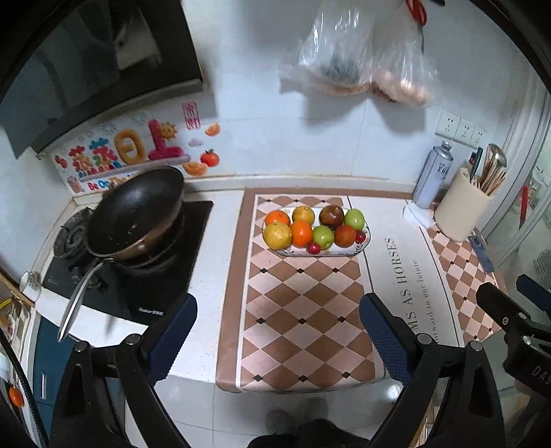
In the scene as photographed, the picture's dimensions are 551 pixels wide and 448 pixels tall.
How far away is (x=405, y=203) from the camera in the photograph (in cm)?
63.2

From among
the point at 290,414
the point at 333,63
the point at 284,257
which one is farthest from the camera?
the point at 290,414

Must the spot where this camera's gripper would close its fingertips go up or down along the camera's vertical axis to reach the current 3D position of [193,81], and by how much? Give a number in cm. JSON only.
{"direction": "up", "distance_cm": 35.9}

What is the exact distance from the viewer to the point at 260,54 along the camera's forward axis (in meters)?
0.363

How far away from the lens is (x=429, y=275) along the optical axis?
17.80 inches

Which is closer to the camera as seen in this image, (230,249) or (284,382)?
(284,382)

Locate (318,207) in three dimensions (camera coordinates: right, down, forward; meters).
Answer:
(0.123, -0.080, 0.617)

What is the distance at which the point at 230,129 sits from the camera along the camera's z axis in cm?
52.8

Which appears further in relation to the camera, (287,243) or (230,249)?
(230,249)

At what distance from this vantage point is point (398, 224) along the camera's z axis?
0.570 meters

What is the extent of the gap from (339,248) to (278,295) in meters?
0.191

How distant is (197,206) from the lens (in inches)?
24.70

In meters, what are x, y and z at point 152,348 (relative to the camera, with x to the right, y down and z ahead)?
(-0.050, 0.046, 0.064)

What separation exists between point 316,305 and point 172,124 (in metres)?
0.614

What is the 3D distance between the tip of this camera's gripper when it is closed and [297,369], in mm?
307

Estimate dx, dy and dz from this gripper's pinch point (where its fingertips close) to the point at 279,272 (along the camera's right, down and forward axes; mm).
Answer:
(5, 52, 351)

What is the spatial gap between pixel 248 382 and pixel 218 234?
0.376 m

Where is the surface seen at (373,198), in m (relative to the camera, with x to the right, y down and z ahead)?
(0.321, -0.118, 0.645)

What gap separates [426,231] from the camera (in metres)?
0.549

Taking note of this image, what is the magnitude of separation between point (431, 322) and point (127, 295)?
753mm

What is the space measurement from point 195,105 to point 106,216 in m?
0.405

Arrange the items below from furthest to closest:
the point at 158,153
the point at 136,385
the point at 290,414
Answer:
the point at 290,414
the point at 158,153
the point at 136,385

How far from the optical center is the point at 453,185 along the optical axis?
1.572 ft

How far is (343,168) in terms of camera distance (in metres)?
0.626

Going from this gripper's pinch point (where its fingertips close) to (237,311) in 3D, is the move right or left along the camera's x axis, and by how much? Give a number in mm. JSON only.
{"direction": "left", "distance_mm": 84}

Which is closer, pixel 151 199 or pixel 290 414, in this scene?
pixel 151 199

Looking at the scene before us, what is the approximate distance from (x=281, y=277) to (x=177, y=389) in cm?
105.8
